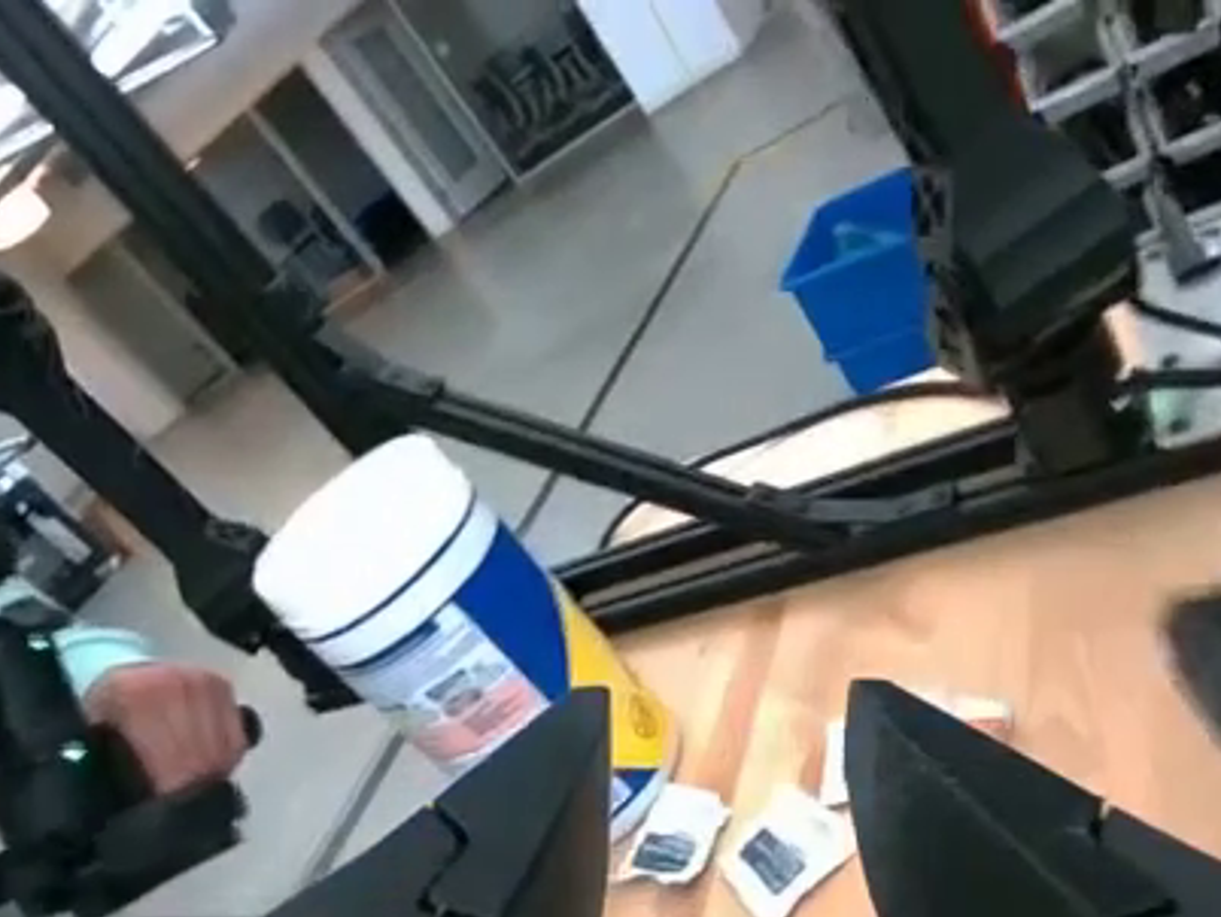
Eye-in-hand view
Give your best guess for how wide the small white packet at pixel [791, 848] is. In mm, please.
Looks like 52 millimeters.

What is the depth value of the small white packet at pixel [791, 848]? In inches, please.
I'd say 16.8 inches.

